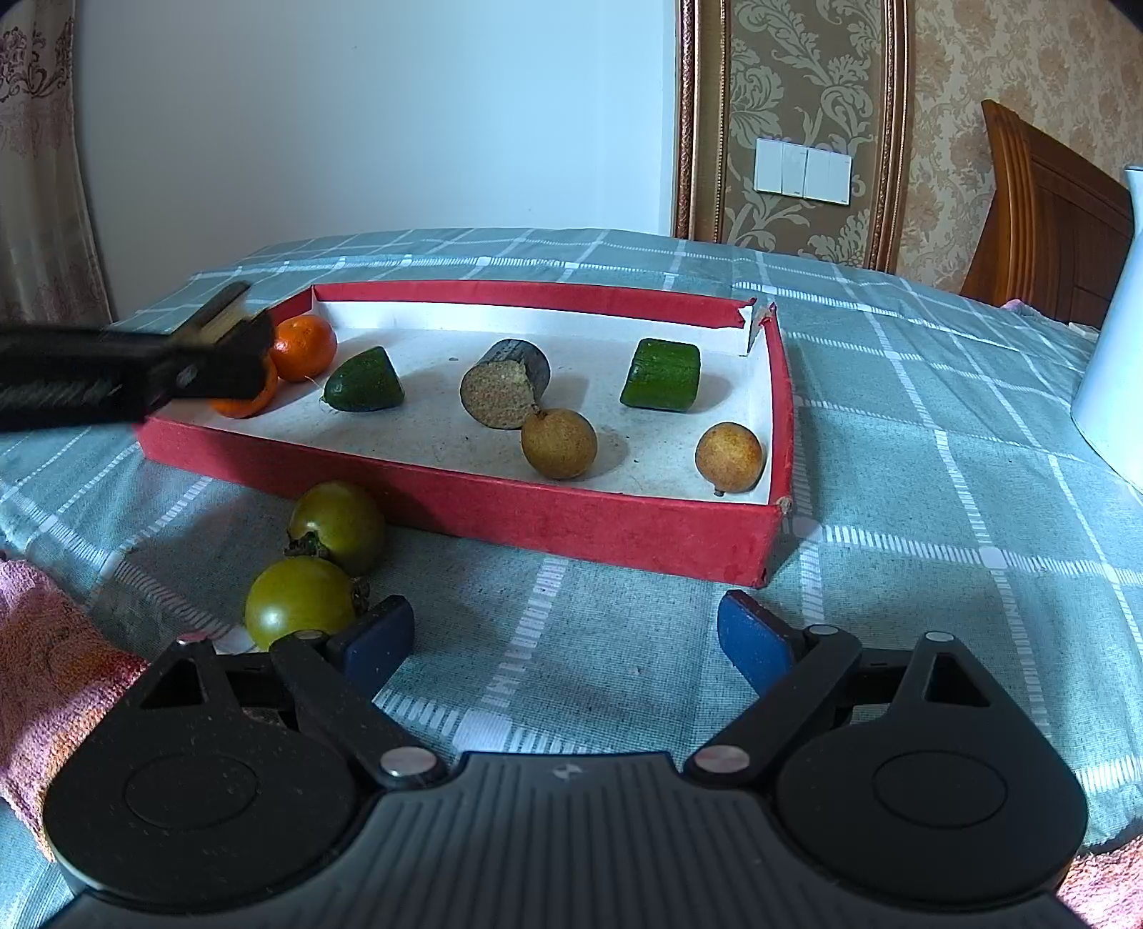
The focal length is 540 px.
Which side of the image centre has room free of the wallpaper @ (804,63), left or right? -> left
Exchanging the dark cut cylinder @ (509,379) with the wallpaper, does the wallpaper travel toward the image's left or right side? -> left
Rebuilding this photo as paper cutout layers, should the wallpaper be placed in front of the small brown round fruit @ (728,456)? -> no
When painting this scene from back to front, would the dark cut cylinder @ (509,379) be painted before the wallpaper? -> no
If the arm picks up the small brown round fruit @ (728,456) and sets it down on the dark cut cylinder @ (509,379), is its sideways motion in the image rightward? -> no
